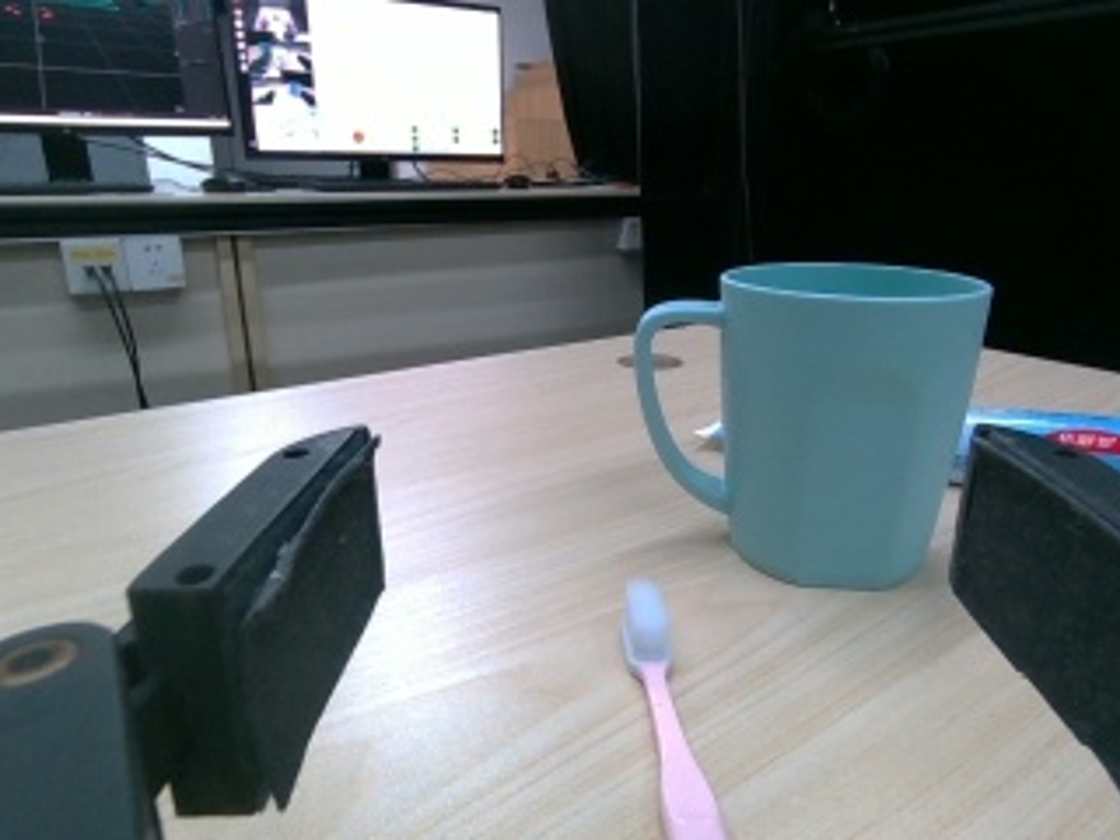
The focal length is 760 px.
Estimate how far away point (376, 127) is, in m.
1.682
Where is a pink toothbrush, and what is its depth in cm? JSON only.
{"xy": [677, 782], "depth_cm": 17.3}
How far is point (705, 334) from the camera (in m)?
0.657
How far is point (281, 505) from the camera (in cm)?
7.6
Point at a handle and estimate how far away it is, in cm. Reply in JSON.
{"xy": [677, 313], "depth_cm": 26.0}
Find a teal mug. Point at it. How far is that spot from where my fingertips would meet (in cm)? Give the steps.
Where the fingertips would meet: pixel (656, 471), depth: about 11.4 cm
Teal mug: pixel (852, 341), depth: about 22.2 cm
Ahead = object depth - fingertip depth = 22.2 - 11.4 = 10.8 cm
Right of the fingertips: about 6.6 cm
Down from the fingertips: about -3.1 cm
Straight-line distance = sqrt(ahead^2 + right^2 + down^2) = sqrt(10.8^2 + 6.6^2 + (-3.1)^2) = 13.0 cm
